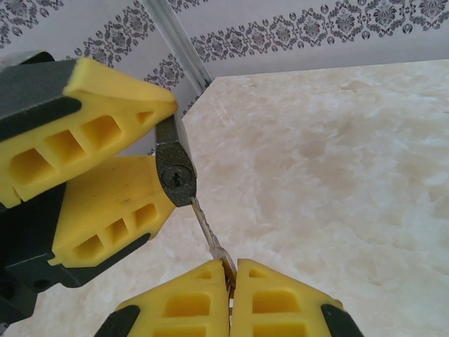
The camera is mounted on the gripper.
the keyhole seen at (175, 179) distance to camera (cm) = 10
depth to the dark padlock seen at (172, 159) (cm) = 10
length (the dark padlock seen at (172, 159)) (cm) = 3
